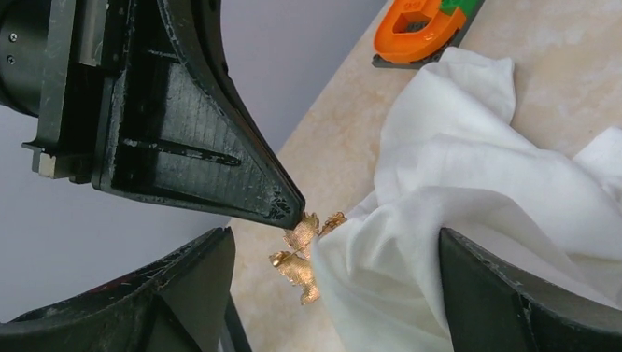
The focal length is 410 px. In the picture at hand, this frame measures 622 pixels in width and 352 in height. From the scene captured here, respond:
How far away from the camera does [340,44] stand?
26.45 inches

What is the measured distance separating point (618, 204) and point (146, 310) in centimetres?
27.1

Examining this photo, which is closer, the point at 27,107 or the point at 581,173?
the point at 27,107

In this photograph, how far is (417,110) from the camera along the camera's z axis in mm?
383

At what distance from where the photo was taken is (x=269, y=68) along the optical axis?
2.118 ft

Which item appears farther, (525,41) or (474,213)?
(525,41)

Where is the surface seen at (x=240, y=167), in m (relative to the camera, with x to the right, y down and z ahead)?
(-0.030, -0.004, 0.177)

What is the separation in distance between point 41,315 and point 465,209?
0.13 m

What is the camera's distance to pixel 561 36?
345 millimetres

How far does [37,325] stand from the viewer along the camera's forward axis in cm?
6.6

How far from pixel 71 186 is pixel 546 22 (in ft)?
2.10

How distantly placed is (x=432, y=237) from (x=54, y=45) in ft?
0.51

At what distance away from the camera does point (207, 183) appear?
180 mm

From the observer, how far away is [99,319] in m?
0.07

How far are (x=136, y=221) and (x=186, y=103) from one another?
1.796 ft

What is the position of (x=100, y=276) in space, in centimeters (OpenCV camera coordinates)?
(-34.0, 16.4, 67.8)

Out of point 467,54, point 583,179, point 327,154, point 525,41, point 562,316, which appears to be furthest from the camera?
point 327,154

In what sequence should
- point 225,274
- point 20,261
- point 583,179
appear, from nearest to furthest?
point 225,274 → point 583,179 → point 20,261

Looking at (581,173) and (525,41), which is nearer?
(581,173)

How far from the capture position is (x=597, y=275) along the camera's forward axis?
0.21m

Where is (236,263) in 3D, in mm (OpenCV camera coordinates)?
(-103, 124, 577)

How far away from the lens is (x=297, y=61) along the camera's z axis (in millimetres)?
658

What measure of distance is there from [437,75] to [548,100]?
0.10 meters
